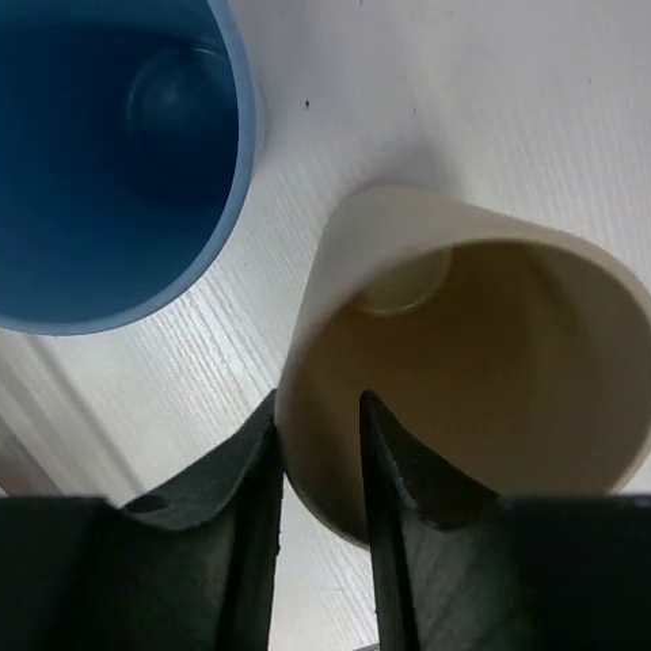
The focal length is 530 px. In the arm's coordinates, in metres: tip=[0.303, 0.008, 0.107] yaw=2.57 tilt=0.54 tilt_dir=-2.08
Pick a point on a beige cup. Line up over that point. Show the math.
Beige cup: pixel (510, 342)
Going straight down, the gripper lands at: (321, 400)
Offset right in the image ≈ 0.061 m
Offset up in the image ≈ 0.007 m
Image right, in the arm's axes = (cos(yaw), sin(yaw)) = (cos(2.57), sin(2.57)) = (-0.841, 0.541)
Image up, in the arm's axes = (-sin(yaw), cos(yaw)) = (-0.541, -0.841)
Move = offset right × image right + offset up × image up = 0.061 × (-0.841, 0.541) + 0.007 × (-0.541, -0.841) = (-0.055, 0.027) m
Target = tip + move = (0.303, 0.008) + (-0.055, 0.027) = (0.248, 0.035) m
Length of the move = √((-0.055)² + 0.027²) = 0.061 m
Already lined up (within 0.02 m)? 0.061 ≥ 0.02, so no
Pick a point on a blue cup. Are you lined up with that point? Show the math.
Blue cup: pixel (76, 134)
Going straight down, the gripper lands at: (321, 400)
Offset right in the image ≈ -0.087 m
Offset up in the image ≈ 0.072 m
Image right, in the arm's axes = (cos(yaw), sin(yaw)) = (cos(2.57), sin(2.57)) = (-0.841, 0.541)
Image up, in the arm's axes = (-sin(yaw), cos(yaw)) = (-0.541, -0.841)
Move = offset right × image right + offset up × image up = -0.087 × (-0.841, 0.541) + 0.072 × (-0.541, -0.841) = (0.034, -0.108) m
Target = tip + move = (0.303, 0.008) + (0.034, -0.108) = (0.337, -0.100) m
Length of the move = √(0.034² + (-0.108)²) = 0.113 m
Lined up (within 0.02 m)? 0.113 ≥ 0.02, so no
